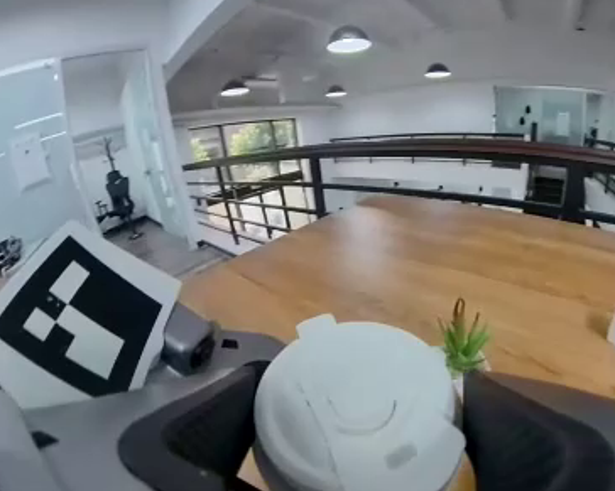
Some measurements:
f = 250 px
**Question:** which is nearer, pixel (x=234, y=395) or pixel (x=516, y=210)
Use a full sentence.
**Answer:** Of pixel (x=234, y=395) and pixel (x=516, y=210), the lower depth value goes to pixel (x=234, y=395).

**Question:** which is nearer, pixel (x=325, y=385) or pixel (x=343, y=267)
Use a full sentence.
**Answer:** Of pixel (x=325, y=385) and pixel (x=343, y=267), the lower depth value goes to pixel (x=325, y=385).

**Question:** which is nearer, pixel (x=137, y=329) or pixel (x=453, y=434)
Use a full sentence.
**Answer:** Of pixel (x=137, y=329) and pixel (x=453, y=434), the lower depth value goes to pixel (x=453, y=434).

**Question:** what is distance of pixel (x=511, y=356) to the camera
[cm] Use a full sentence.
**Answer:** Looking through the camera, pixel (x=511, y=356) is about 25.2 cm away.

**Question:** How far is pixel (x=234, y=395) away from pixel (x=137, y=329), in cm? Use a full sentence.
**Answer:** The segment joining pixel (x=234, y=395) and pixel (x=137, y=329) has a length of 5.6 cm.

